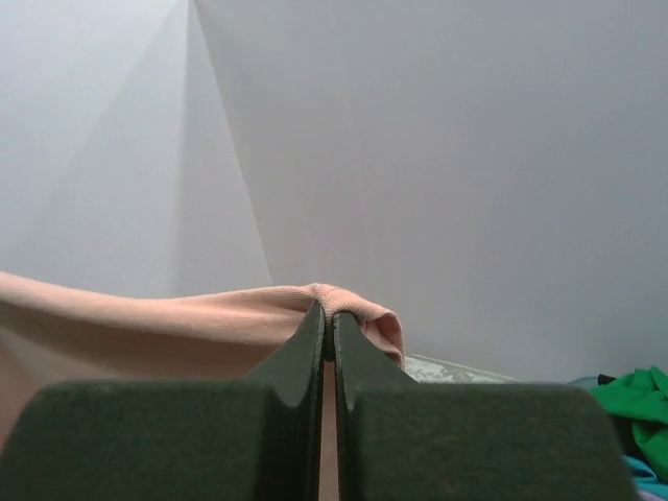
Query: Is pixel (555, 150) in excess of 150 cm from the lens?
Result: No.
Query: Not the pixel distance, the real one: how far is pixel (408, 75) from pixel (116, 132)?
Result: It comes to 62.8 cm.
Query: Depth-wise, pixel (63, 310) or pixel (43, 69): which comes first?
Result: Pixel (63, 310) is closer.
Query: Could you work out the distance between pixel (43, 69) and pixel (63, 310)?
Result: 78.9 cm
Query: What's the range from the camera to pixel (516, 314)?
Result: That's 87.1 cm.
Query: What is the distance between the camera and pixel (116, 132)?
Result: I'd estimate 88.1 cm.
